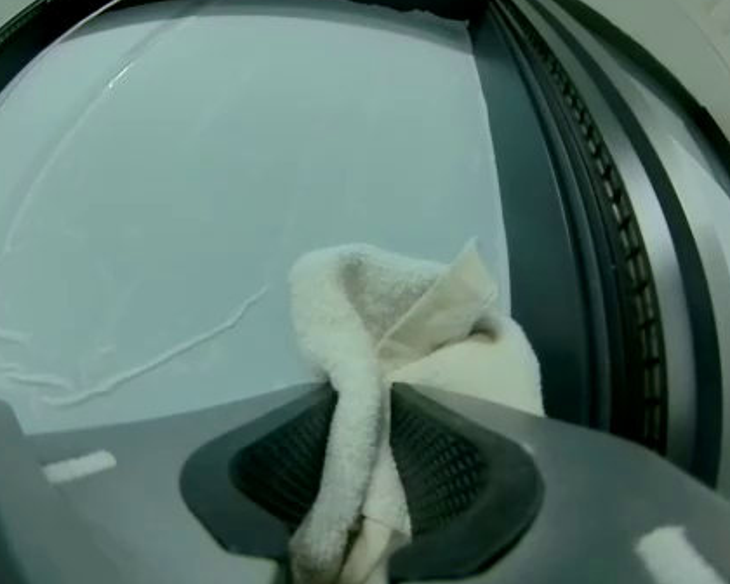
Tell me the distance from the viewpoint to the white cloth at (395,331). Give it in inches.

The camera is 4.8 in from the white cloth at (395,331).

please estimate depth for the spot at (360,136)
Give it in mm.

That's 174 mm.

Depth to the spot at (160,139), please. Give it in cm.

That's 15.2 cm.

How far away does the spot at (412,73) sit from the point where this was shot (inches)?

Roughly 8.2 in.

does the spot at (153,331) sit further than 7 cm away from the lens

yes

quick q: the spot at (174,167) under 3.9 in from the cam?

no

